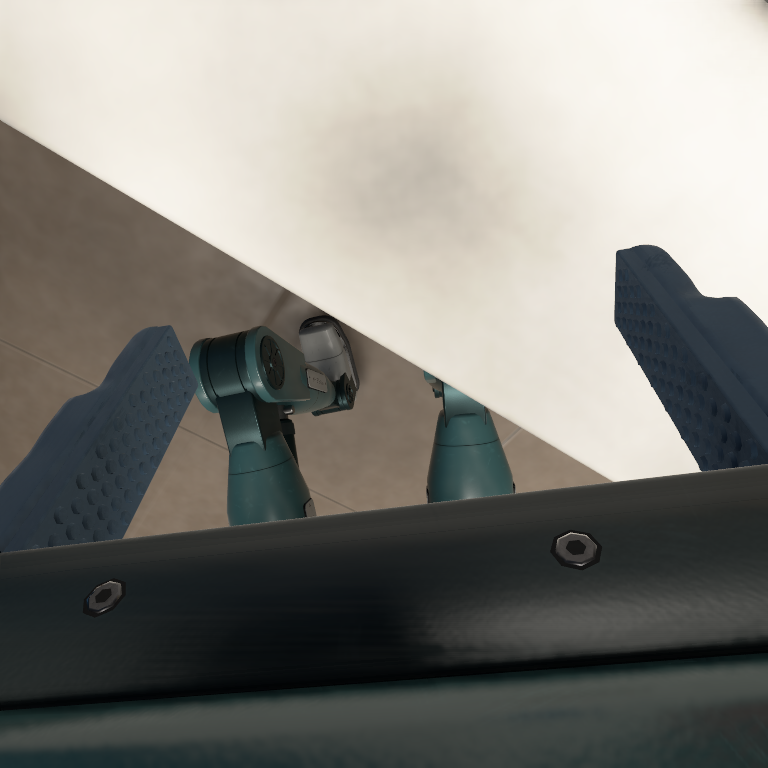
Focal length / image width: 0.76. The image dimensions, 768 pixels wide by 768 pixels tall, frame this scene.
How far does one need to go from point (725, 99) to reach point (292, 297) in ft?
3.15

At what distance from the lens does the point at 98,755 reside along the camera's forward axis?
0.164ft

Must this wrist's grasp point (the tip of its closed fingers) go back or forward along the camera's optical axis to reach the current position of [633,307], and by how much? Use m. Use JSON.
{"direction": "back", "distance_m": 0.023}

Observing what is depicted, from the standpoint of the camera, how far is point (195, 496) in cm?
151.8

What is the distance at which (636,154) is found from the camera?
0.30 metres

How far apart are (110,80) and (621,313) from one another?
27.2cm

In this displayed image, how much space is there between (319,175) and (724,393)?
259mm

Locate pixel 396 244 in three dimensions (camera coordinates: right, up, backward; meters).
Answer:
(0.007, 0.077, -0.329)

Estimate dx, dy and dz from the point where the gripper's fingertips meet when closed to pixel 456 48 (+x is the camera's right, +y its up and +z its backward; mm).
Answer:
(32, 139, -122)

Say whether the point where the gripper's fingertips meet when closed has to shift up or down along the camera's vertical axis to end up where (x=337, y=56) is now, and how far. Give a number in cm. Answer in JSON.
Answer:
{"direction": "up", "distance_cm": 13.7}

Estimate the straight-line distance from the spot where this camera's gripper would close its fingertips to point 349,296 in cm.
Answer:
20.1

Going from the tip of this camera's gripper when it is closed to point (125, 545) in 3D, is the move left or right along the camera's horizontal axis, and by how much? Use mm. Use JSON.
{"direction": "left", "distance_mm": 32}

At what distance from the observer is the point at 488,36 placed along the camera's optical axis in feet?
0.89

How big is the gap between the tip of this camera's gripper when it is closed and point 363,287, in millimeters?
198

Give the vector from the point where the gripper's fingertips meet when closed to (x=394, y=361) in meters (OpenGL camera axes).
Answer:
(0.021, 0.032, -1.105)

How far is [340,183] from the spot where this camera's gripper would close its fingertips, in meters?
0.18

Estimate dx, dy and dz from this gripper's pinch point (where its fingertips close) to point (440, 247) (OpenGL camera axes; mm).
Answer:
(30, 60, -177)

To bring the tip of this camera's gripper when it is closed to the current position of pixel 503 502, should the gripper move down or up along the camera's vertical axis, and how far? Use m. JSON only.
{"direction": "down", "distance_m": 0.029}

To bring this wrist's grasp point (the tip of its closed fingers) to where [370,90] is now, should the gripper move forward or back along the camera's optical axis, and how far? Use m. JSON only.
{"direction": "forward", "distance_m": 0.133}

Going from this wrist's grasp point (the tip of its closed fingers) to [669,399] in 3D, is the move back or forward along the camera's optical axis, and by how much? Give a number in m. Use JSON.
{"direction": "back", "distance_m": 0.036}
